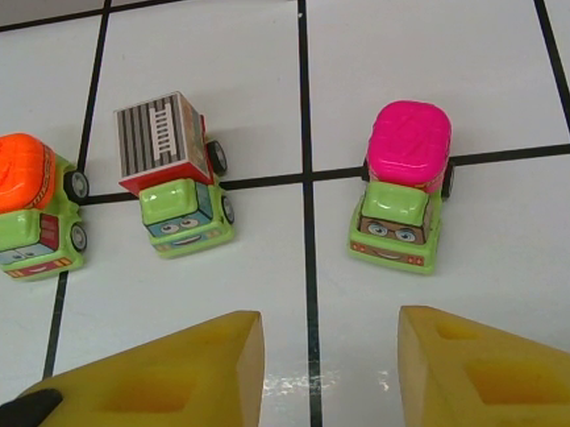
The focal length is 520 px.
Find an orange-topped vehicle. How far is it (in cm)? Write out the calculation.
Pixel: (30, 189)
Opposite edges: (30, 136), (30, 278)
Span in pixels = 278 - 136 = 142 px
Real span ≈ 5.5 cm
Depth = focal length · real span / span in pixels = 520 · 5.5 / 142 = 20.1 cm
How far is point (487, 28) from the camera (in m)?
0.213
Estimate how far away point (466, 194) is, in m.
0.187
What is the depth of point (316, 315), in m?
0.180
